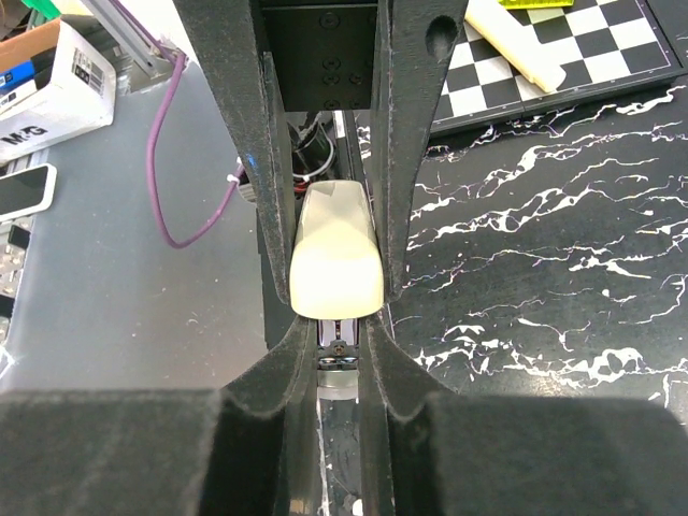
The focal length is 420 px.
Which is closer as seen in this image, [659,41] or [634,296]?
[634,296]

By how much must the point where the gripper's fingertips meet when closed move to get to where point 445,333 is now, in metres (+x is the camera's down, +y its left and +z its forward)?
(0.048, -0.098, 0.253)

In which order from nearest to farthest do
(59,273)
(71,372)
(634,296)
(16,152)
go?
(634,296) → (71,372) → (59,273) → (16,152)

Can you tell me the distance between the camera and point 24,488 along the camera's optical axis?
0.029 m

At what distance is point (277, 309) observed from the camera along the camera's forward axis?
18.20 inches

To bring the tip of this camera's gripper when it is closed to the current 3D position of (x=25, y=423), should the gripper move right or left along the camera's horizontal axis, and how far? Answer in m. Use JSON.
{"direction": "left", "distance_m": 0.023}

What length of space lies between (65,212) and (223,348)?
1.220 ft

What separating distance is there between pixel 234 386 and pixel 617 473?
0.216ft

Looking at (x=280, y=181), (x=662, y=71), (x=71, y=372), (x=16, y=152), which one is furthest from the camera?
(x=16, y=152)

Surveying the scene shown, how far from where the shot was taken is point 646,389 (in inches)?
13.37

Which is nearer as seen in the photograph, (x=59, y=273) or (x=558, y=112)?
(x=558, y=112)

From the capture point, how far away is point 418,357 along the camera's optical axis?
40.1 cm

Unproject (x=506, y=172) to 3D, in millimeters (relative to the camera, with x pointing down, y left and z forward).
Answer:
(-96, -173, 448)

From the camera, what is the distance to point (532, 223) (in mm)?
419

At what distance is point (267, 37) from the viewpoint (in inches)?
4.82

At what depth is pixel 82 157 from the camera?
0.667m

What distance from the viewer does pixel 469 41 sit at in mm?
501

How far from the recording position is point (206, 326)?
1.575ft

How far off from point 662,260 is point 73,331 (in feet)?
2.163

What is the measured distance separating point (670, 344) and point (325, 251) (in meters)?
0.364

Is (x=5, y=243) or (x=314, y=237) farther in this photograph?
(x=5, y=243)

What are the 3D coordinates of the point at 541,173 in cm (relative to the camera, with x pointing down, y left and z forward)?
(-9.2, -20.5, 43.6)

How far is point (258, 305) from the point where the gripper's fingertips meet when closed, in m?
0.337

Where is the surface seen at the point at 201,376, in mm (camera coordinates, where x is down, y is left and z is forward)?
(125, 156, 458)

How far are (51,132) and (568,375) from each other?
2.578 ft

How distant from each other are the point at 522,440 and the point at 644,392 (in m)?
0.396

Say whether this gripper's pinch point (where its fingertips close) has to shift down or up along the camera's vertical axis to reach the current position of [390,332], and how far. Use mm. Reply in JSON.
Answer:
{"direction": "down", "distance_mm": 50}
